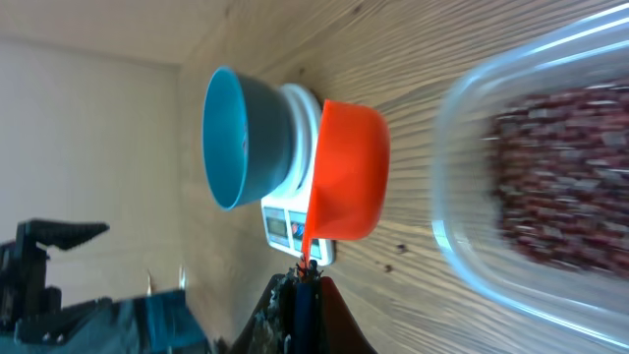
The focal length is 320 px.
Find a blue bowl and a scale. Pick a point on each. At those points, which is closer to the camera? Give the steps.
Blue bowl: at (257, 165), depth ≈ 32.3 cm
Scale: at (285, 203), depth ≈ 41.7 cm
Compare the depths: 32.3 < 41.7
Closer: blue bowl
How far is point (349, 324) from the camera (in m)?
0.065
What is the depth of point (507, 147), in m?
0.167
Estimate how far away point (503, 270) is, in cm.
15.7
